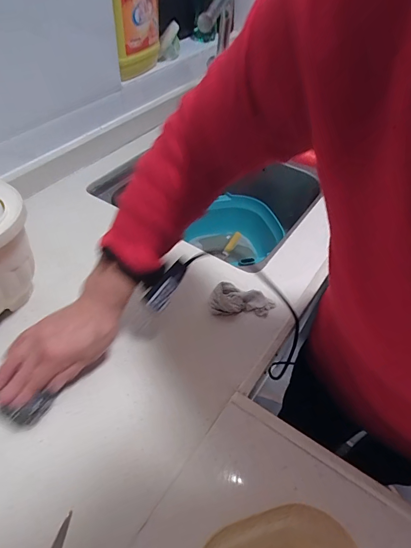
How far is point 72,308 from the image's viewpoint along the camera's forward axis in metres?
0.380

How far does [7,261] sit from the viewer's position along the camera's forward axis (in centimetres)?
38.8

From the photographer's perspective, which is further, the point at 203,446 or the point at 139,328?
the point at 139,328

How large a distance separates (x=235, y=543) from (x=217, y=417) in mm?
122

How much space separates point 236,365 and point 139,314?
0.161 metres

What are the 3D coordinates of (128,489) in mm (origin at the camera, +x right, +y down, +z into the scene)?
(-78, 218, 311)

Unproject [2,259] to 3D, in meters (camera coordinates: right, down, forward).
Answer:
(-0.238, -0.016, 0.379)

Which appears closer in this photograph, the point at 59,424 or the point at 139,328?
the point at 59,424

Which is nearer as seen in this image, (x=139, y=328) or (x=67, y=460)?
(x=67, y=460)

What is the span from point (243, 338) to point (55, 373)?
24.6cm

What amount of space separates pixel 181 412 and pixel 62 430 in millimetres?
135

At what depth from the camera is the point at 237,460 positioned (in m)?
0.344

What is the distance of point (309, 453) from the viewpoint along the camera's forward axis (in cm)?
35.7

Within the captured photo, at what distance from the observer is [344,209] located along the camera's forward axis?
0.709ft

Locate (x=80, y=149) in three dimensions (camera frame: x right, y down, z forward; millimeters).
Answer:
(-260, -253, 711)

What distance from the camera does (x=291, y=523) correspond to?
0.298 m

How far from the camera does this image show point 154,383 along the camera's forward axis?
1.318 ft

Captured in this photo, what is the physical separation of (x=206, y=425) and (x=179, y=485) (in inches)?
2.73

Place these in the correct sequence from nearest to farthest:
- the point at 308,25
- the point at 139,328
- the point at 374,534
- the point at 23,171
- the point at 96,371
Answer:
1. the point at 308,25
2. the point at 374,534
3. the point at 96,371
4. the point at 139,328
5. the point at 23,171

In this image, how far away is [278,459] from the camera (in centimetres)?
34.9

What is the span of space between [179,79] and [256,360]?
80.3cm

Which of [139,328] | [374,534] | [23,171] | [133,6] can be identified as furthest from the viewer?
[133,6]

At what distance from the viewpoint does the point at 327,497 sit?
1.069ft
